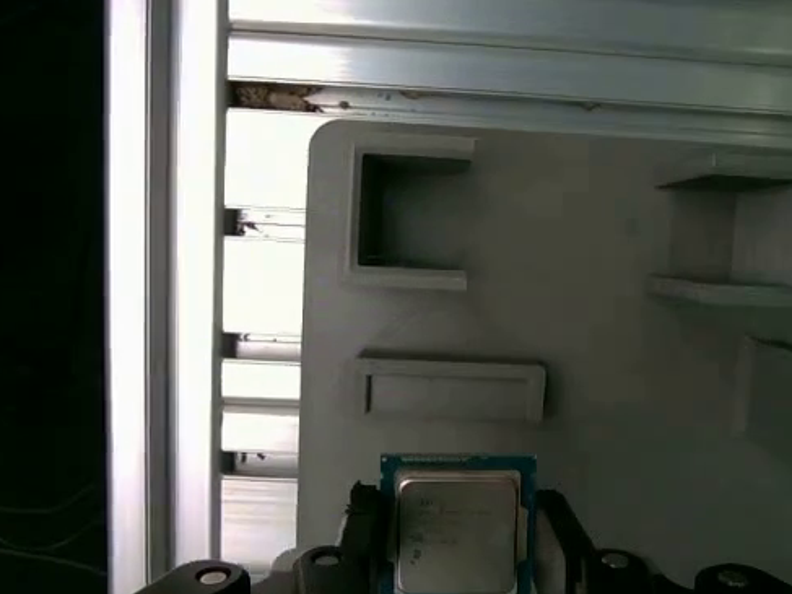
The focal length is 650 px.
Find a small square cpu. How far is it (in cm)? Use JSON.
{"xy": [459, 532], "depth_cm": 15.4}
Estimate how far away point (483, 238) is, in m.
0.201
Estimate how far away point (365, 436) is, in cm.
20.7
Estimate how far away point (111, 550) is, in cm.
21.5
